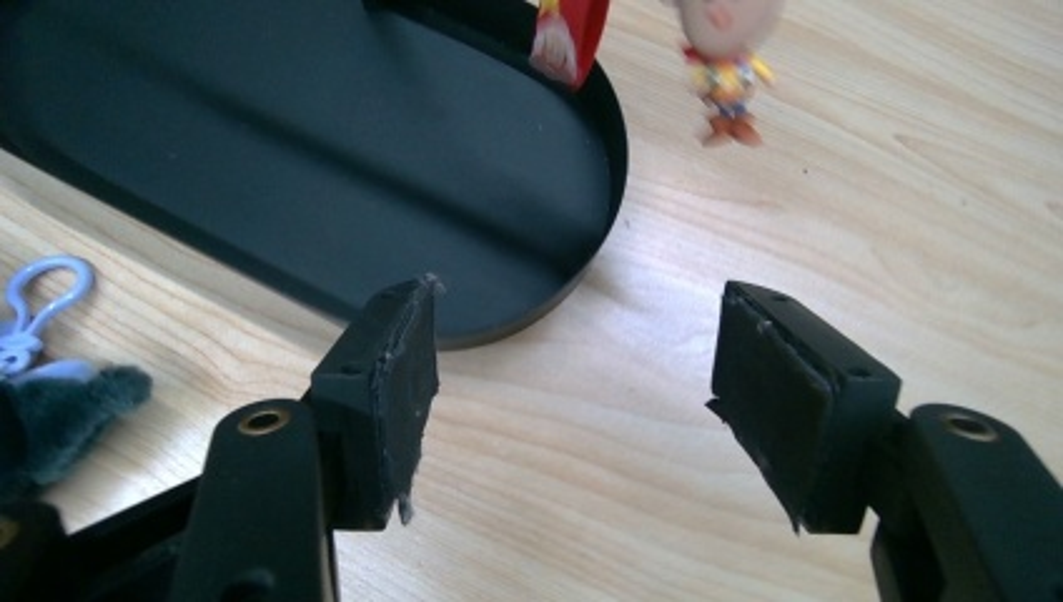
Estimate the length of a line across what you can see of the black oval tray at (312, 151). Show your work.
Actual size ≈ 24.2 cm
Edges: (51, 174), (625, 174)
Apparent size = 625 - 51 = 574 px
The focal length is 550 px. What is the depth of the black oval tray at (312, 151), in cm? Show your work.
Distance = focal length * actual size / apparent size = 550 * 24.2 / 574 = 23.2 cm
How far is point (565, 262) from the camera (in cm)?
22.9
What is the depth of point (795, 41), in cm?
27.1
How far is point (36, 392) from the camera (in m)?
0.18
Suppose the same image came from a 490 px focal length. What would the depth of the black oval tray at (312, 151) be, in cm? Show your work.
Distance = focal length * actual size / apparent size = 490 * 24.2 / 574 = 20.7 cm
